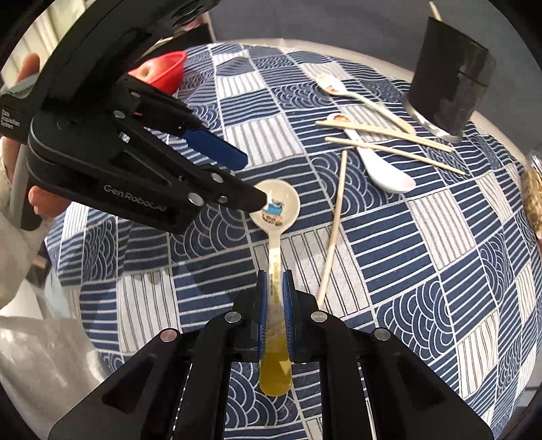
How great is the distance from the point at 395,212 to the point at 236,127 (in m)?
0.19

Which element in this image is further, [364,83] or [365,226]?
[364,83]

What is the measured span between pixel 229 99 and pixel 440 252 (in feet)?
1.02

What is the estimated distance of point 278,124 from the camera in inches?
8.57

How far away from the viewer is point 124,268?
16.5 centimetres

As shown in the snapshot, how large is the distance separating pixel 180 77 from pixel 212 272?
335 millimetres

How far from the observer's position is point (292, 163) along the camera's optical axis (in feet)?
0.63

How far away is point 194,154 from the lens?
0.21 m

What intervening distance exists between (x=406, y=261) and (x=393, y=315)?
0.05 meters

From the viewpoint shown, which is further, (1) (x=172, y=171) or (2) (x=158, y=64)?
(2) (x=158, y=64)

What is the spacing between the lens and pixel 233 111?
9.35 inches

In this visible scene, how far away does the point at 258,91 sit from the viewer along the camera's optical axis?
25.2 cm

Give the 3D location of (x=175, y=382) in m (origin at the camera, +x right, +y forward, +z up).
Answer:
(-0.031, 0.049, -0.052)

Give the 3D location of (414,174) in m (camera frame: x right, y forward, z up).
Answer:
(0.152, 0.176, 0.053)

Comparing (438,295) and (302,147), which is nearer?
(438,295)

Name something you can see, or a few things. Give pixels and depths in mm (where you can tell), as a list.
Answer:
- red plastic bowl (163, 72): 234 mm
- tall black cylindrical utensil holder (447, 84)
- single wooden chopstick (333, 226): 160 mm

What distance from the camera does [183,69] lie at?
0.27m

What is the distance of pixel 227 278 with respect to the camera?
155mm
